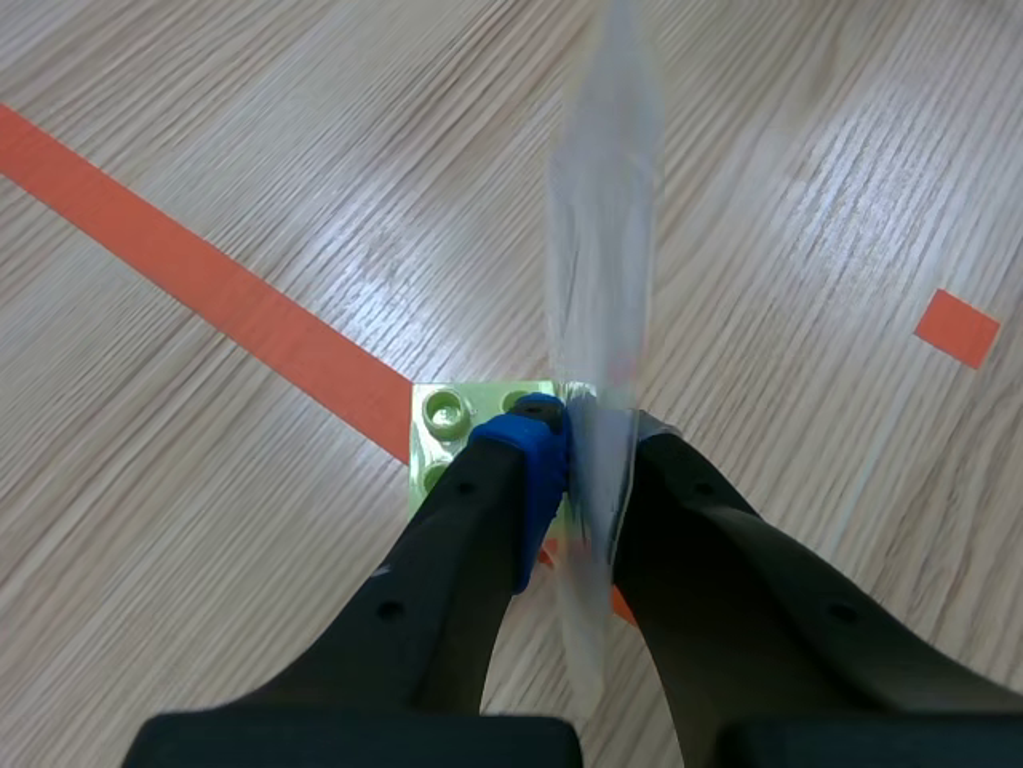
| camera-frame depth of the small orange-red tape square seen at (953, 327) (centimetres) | 18.3 |
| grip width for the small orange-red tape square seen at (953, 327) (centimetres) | 2.0 |
